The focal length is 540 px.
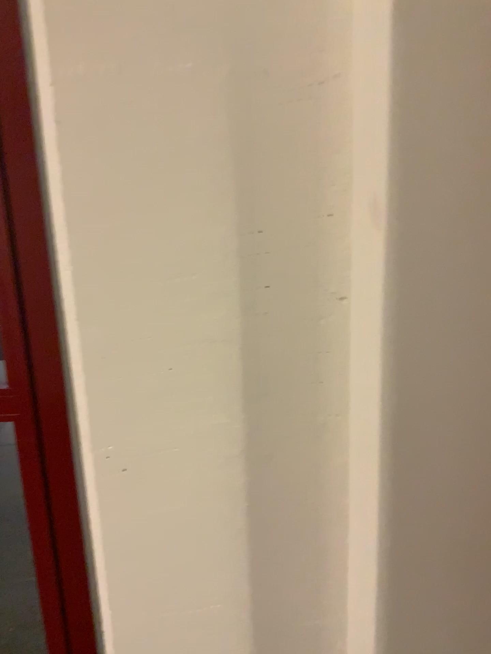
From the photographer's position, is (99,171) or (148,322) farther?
(148,322)

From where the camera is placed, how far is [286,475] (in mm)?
846

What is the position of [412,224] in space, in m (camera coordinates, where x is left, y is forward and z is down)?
(-0.21, 0.68, -0.12)

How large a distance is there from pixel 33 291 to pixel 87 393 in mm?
646

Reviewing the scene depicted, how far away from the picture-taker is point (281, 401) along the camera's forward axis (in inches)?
32.0

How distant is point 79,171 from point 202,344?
0.93 ft

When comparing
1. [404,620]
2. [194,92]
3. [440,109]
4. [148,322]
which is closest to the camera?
[440,109]

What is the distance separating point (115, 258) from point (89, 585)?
38.6 inches

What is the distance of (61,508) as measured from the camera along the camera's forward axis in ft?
4.74

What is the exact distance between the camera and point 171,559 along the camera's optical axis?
0.85 meters

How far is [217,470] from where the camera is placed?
0.82m

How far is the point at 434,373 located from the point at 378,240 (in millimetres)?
194

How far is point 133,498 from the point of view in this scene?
2.66ft

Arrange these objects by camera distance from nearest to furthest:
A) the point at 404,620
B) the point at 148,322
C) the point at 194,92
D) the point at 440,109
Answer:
the point at 440,109, the point at 194,92, the point at 148,322, the point at 404,620

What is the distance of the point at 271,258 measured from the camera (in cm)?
76

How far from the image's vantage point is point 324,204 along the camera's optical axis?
2.49 ft

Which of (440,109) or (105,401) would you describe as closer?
(440,109)

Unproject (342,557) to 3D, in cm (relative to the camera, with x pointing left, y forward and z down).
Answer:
(-16, 89, 39)

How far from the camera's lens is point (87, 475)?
2.67 feet

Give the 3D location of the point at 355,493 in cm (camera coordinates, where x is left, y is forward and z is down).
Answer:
(-17, 82, 26)

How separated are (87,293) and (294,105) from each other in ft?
1.23

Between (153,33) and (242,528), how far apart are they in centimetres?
72

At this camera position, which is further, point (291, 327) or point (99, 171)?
point (291, 327)
